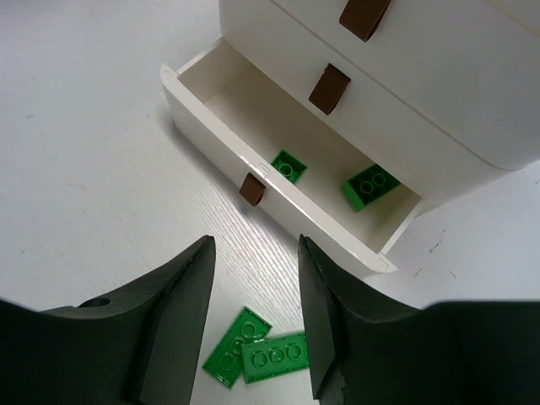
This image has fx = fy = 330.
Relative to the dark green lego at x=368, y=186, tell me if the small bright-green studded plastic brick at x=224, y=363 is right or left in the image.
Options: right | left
left
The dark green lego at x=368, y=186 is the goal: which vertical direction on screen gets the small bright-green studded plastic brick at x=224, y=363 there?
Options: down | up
up
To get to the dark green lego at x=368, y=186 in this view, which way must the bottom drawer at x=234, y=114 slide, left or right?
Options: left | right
right
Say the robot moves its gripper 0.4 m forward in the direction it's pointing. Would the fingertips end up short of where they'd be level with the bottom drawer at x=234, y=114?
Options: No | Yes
No
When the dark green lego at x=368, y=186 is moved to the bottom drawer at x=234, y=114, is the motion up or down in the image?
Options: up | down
up
